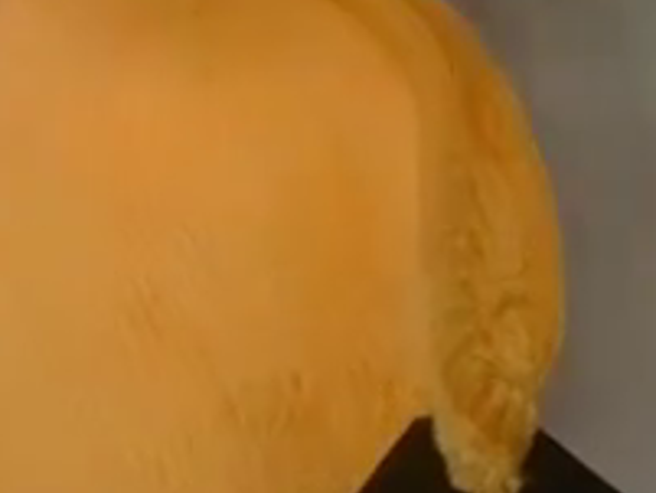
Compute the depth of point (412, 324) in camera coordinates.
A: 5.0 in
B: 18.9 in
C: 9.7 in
A
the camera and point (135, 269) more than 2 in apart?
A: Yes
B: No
A
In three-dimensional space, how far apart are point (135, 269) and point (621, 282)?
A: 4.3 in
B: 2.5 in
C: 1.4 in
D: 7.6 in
B
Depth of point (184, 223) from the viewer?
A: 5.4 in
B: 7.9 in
A
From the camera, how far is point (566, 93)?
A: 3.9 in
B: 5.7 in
B
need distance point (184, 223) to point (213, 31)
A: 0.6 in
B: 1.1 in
B
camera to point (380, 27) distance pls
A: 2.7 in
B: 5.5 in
B
